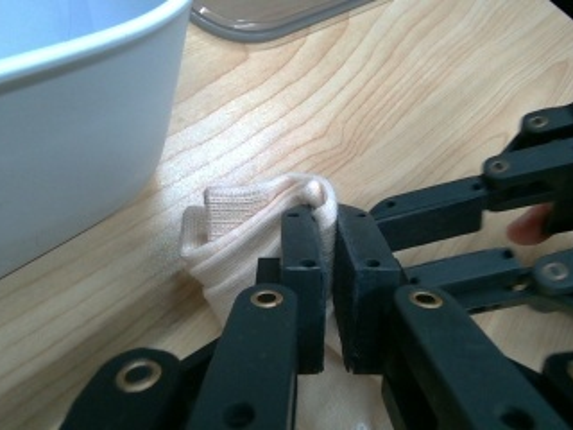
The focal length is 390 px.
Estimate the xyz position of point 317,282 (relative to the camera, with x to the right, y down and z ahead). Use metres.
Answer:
(0.006, 0.013, 0.075)

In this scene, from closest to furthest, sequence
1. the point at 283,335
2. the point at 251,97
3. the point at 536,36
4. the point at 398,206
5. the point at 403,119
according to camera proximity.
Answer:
1. the point at 283,335
2. the point at 398,206
3. the point at 251,97
4. the point at 403,119
5. the point at 536,36

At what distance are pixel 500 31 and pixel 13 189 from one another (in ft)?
1.131

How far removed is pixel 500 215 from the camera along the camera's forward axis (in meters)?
0.199

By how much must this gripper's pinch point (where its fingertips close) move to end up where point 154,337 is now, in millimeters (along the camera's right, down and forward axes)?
(-50, 30, 5)

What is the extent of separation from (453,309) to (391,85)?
0.180 metres

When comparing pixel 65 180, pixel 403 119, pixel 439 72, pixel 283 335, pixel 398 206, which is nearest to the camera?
pixel 283 335

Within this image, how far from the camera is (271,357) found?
56 millimetres

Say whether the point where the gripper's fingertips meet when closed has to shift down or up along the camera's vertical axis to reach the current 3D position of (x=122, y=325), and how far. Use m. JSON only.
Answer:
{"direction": "down", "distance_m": 0.026}

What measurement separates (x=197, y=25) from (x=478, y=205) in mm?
151

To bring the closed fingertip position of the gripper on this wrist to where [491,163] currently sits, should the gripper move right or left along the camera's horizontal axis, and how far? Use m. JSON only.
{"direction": "right", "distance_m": 0.059}

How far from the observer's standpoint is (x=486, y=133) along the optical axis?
23.0cm

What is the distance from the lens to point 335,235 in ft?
0.311

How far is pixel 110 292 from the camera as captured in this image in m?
0.120

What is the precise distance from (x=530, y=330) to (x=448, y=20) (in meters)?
0.222

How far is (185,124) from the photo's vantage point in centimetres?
15.9

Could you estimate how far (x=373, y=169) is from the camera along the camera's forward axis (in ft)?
0.602

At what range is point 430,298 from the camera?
0.230 ft

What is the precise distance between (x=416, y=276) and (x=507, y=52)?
0.860 feet

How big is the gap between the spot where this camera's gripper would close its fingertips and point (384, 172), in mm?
85

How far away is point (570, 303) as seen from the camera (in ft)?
0.340

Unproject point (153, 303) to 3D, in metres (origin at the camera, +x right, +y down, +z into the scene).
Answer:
(-0.042, 0.028, 0.123)

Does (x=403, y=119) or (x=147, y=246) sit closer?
(x=147, y=246)

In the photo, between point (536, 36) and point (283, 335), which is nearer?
point (283, 335)

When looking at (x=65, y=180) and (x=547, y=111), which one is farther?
(x=547, y=111)

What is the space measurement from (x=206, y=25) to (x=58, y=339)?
0.152 meters

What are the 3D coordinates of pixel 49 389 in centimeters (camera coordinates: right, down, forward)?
(-6.4, 4.7, 10.4)
